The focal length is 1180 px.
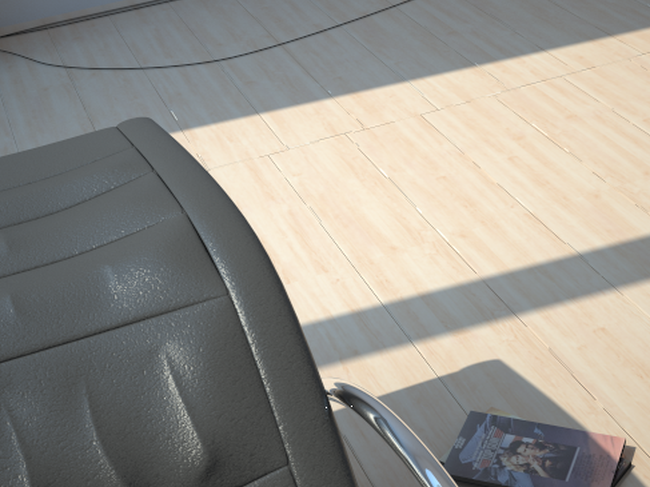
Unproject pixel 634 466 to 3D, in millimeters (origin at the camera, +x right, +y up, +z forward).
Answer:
(584, -420, 2233)

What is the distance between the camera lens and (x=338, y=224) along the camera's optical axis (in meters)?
3.14

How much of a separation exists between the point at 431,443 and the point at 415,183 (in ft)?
3.56

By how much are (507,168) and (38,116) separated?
1.65 meters

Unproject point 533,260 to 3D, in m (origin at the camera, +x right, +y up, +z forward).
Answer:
(0.51, -0.04, 2.88)

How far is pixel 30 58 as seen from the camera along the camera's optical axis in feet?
14.7

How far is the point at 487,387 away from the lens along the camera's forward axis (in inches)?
97.9

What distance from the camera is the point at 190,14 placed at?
4.71 metres

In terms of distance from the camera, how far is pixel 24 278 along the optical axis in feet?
5.75

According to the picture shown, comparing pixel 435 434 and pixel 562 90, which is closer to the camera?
pixel 435 434

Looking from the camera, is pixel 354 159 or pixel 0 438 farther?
pixel 354 159

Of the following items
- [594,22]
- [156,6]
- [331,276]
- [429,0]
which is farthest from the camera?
[156,6]

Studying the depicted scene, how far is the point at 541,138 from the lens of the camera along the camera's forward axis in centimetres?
343

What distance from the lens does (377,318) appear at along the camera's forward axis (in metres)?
2.75

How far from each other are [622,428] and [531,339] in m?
0.35

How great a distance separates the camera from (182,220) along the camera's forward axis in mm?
1789

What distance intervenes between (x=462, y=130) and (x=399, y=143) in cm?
20

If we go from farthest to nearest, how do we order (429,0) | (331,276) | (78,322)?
(429,0)
(331,276)
(78,322)

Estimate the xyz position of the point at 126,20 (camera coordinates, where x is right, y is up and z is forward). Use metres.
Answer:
(-0.79, 0.89, 4.73)

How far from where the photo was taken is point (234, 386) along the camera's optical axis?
1.60 meters

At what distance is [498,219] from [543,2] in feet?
5.25

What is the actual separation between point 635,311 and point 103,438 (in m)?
1.47

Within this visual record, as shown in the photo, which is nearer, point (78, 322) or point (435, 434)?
point (78, 322)
